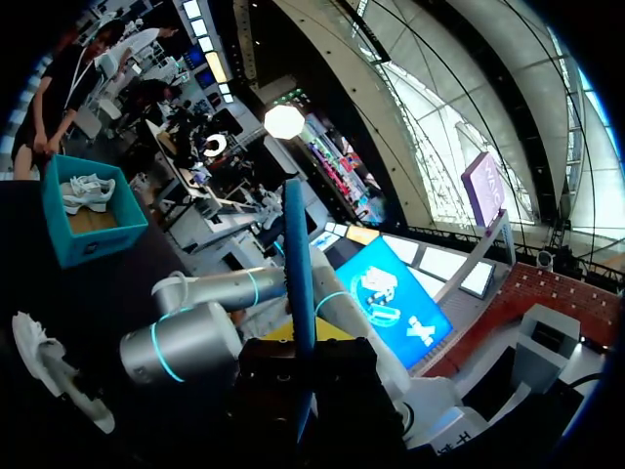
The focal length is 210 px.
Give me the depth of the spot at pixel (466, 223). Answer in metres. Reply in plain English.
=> About 4.08 metres.
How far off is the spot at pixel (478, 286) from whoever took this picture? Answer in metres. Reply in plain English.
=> 2.08 metres.
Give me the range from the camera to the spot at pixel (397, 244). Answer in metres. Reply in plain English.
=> Depth: 4.27 metres.
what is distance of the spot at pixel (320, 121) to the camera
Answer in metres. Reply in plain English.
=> Its depth is about 5.53 metres.
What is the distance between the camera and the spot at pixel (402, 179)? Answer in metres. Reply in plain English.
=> 5.36 metres, roughly.
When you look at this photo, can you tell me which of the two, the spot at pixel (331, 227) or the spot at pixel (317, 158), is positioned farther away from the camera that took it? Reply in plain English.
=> Looks like the spot at pixel (331, 227).
